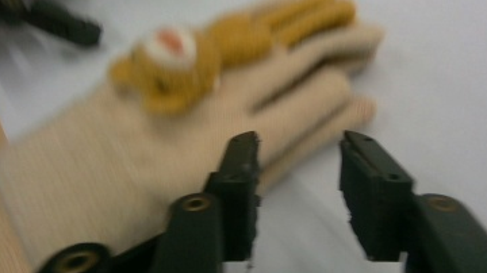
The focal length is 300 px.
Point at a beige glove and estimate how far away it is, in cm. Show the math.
Position in the image: (279, 93)
Opposite edges: (8, 211), (367, 59)
Apparent size = sqrt((367 - 8)^2 + (211 - 59)^2) = 390 px
Real size: about 18.2 cm
Depth = focal length * real size / apparent size = 300 * 18.2 / 390 = 14.0 cm
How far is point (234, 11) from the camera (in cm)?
21.6
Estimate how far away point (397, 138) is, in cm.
15.4
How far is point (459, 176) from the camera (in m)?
0.141
